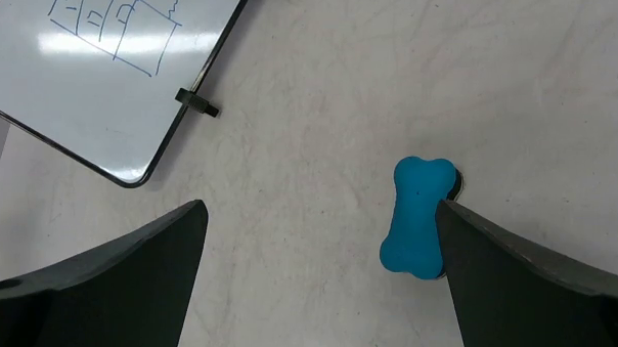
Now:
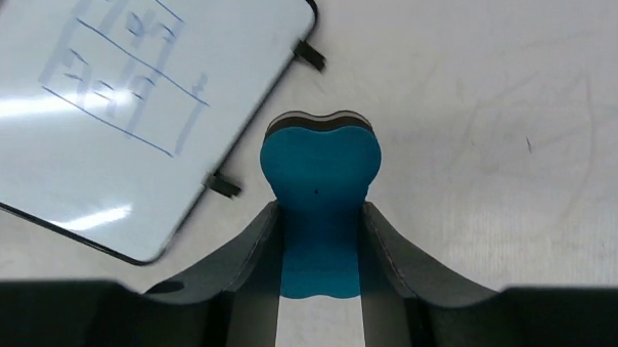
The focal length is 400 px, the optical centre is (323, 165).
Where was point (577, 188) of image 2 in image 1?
[572, 18]
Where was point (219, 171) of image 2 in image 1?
[198, 90]
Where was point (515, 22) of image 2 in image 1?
out of view
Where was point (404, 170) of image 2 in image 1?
[365, 54]
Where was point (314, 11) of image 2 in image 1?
out of view
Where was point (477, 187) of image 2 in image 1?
[443, 51]
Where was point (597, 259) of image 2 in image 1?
[610, 99]
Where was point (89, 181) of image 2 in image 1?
[85, 102]
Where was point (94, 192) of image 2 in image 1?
[89, 113]
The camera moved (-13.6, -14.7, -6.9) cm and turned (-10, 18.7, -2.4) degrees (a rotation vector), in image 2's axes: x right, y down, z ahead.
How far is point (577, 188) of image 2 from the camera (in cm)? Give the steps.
In image 1: (572, 18)
Lens distortion: small
Without the rotation = (572, 18) rotated by (10, -18.7, 2.4) degrees = (435, -33)
Disparity in y = -33 − 188 = -221 px
Pixels from centre = -33 − 165 = -198 px
Depth = (focal length × move down − pixels from centre × move ahead) / disparity = (400 × (-14.7) − (-198) × (-6.9)) / (-221) = (-5880 − 1366.2) / (-221) = -7246.2 / (-221) = 32.8 cm
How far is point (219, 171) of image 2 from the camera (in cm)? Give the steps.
In image 1: (198, 90)
Lens distortion: small
Without the rotation = (198, 90) rotated by (10, -18.7, 2.4) degrees = (24, -18)
Disparity in x = 24 − 219 = -195 px
Pixels from centre = 24 − 323 = -299 px
Depth = (focal length × move right − pixels from centre × move ahead) / disparity = (400 × (-13.6) − (-299) × (-6.9)) / (-195) = (-5440 − 2063.1) / (-195) = -7503.1 / (-195) = 38.5 cm
